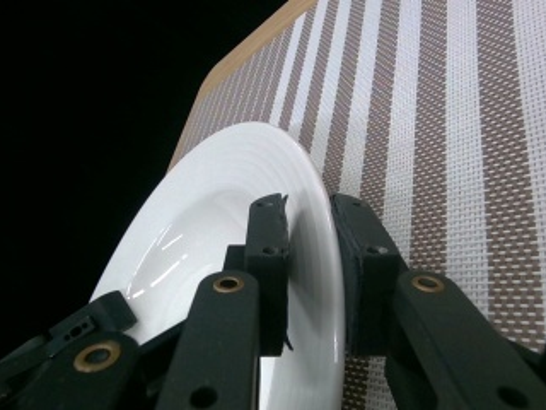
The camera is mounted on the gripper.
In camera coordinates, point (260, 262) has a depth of 7.5 cm.
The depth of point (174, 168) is 21.3 cm.
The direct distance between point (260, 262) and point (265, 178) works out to 6.3 cm.
